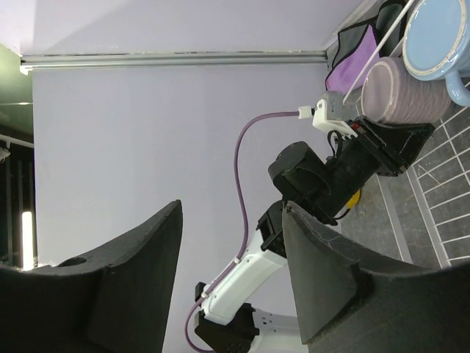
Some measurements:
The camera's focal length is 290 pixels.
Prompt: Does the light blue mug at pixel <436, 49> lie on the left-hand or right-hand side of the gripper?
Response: Right

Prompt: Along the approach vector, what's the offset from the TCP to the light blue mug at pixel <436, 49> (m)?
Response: 0.227 m

